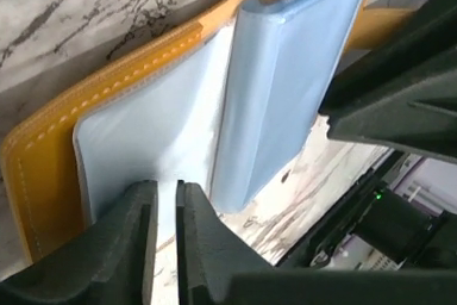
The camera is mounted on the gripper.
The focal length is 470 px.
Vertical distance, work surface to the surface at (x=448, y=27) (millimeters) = 34
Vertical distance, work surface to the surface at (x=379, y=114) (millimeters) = 34
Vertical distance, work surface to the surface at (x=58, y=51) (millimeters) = 0
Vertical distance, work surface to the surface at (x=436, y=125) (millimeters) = 52
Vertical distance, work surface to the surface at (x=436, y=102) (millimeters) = 48
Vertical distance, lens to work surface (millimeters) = 76
